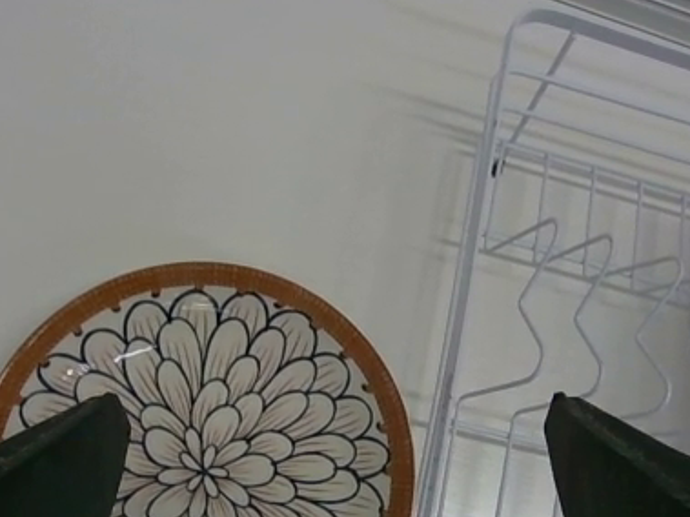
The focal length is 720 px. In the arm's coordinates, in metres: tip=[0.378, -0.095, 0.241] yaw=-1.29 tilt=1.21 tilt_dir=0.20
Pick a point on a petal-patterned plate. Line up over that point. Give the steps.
Petal-patterned plate: at (261, 516)
Going straight down, the gripper lands at: (257, 505)
Offset right in the image ≈ 0.003 m
Offset up in the image ≈ -0.005 m
Image right, in the arm's axes = (cos(yaw), sin(yaw)) = (cos(-1.29), sin(-1.29)) = (0.277, -0.961)
Image up, in the arm's axes = (-sin(yaw), cos(yaw)) = (0.961, 0.277)
Move = offset right × image right + offset up × image up = 0.003 × (0.277, -0.961) + (-0.005) × (0.961, 0.277) = (-0.004, -0.004) m
New position = tip + move = (0.378, -0.095) + (-0.004, -0.004) = (0.374, -0.099) m
Distance to move = √((-0.004)² + (-0.004)²) = 0.006 m
Lined up before moving (within 0.02 m)? 0.006 < 0.02, so yes
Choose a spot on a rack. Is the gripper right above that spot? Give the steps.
Rack: at (667, 197)
Going straight down, the gripper lands at: (257, 505)
Offset right in the image ≈ 0.261 m
Offset up in the image ≈ 0.198 m
Image right, in the arm's axes = (cos(yaw), sin(yaw)) = (cos(-1.29), sin(-1.29)) = (0.277, -0.961)
Image up, in the arm's axes = (-sin(yaw), cos(yaw)) = (0.961, 0.277)
Move = offset right × image right + offset up × image up = 0.261 × (0.277, -0.961) + 0.198 × (0.961, 0.277) = (0.263, -0.196) m
New position = tip + move = (0.378, -0.095) + (0.263, -0.196) = (0.641, -0.291) m
Distance to move = √(0.263² + (-0.196)²) = 0.328 m
Lined up (within 0.02 m)? 0.328 ≥ 0.02, so no
